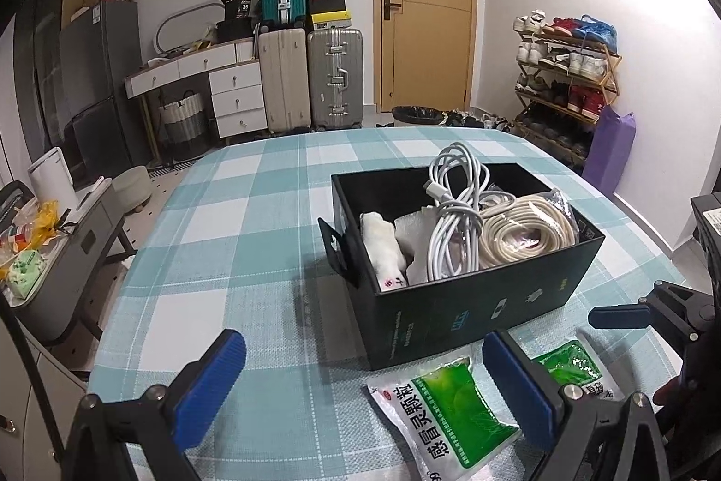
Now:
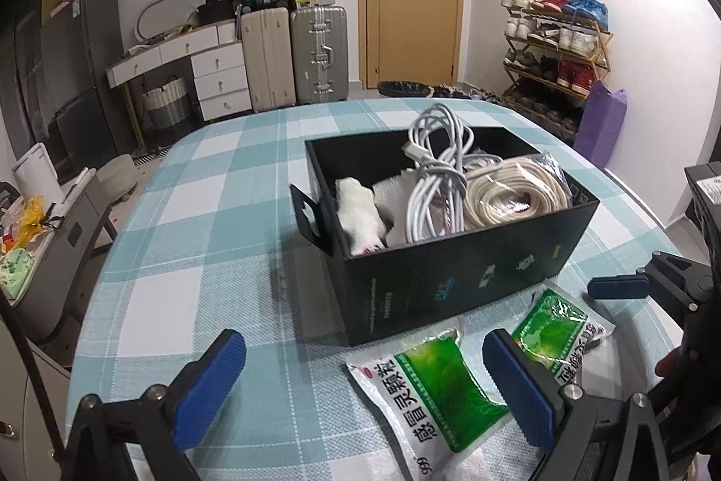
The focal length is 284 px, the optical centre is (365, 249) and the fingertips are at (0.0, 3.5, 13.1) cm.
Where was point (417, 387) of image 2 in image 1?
[432, 408]
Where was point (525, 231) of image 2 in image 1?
[534, 266]
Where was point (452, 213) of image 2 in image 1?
[468, 248]
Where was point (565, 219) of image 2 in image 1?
[572, 254]
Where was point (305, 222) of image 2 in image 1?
[333, 255]
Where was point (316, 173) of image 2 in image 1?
[344, 208]
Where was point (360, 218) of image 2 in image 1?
[382, 251]
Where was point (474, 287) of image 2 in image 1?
[487, 318]
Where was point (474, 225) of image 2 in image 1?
[489, 260]
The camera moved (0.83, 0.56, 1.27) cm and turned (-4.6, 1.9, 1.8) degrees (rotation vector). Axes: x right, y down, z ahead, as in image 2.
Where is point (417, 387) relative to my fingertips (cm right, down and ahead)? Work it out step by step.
In image 1: (432, 408)
Lens distortion: too large to triangulate
Estimated depth ≈ 12.7 cm
Right of the camera ≈ 2.6 cm
Down from the camera ≈ 6.8 cm
Offset = (right, down, depth) - fingertips = (2.6, 6.8, 12.7) - (0.0, 3.5, 13.1) = (2.6, 3.3, -0.4) cm
Between the fingers? no
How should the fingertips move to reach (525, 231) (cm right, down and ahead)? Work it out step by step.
In image 1: (534, 266)
Lens distortion: too large to triangulate
Estimated depth ≈ 12.9 cm
Right of the camera ≈ 8.2 cm
Down from the camera ≈ -0.9 cm
Offset = (right, down, depth) - fingertips = (8.2, -0.9, 12.9) - (0.0, 3.5, 13.1) = (8.2, -4.4, -0.2) cm
Between the fingers? no
